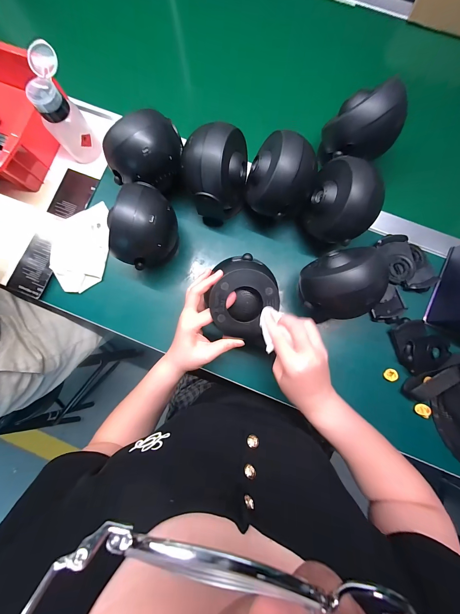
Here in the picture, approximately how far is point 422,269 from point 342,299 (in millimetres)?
215

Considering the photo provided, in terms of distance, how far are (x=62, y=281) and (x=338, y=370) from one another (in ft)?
1.66

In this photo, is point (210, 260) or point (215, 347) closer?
point (215, 347)

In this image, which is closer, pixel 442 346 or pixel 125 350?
pixel 442 346

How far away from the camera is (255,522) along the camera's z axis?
0.652 ft

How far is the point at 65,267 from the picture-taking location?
42.3cm

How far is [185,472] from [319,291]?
0.26 meters

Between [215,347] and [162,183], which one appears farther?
[162,183]

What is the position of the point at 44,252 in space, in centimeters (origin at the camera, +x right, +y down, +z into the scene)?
(-33.3, -9.7, 43.3)

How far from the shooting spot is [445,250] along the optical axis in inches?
16.89

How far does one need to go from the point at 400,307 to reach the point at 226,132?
0.39 meters

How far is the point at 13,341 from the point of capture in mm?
461

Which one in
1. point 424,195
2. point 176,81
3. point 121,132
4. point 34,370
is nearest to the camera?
point 121,132

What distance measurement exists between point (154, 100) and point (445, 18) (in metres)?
1.06

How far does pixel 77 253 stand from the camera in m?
0.43

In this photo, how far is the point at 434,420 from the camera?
0.39 m

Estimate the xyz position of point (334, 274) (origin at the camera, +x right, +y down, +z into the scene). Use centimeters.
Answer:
(13.7, -4.2, 31.7)

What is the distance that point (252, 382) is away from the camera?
0.43 meters

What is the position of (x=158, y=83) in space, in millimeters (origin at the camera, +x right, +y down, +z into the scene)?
(-310, -968, 1045)

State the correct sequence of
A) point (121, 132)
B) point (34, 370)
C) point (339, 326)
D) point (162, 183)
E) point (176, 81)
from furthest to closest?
point (176, 81)
point (34, 370)
point (339, 326)
point (162, 183)
point (121, 132)

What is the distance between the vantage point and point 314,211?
373 mm

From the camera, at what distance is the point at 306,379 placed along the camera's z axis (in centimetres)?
27.8

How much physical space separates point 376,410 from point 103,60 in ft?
4.80
